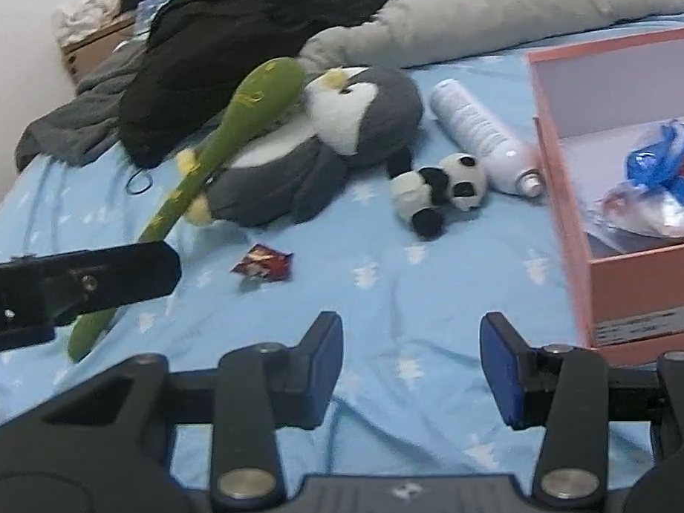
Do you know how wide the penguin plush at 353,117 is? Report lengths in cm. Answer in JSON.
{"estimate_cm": 10.7}
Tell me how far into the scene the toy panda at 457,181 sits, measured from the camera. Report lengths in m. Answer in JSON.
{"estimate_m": 0.568}
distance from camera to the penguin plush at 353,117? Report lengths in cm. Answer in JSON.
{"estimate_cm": 63.7}
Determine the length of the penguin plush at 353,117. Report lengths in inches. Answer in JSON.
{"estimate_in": 11.3}
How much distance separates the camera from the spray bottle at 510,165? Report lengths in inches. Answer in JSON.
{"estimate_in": 22.3}
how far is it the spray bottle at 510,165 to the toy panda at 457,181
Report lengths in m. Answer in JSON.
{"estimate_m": 0.058}
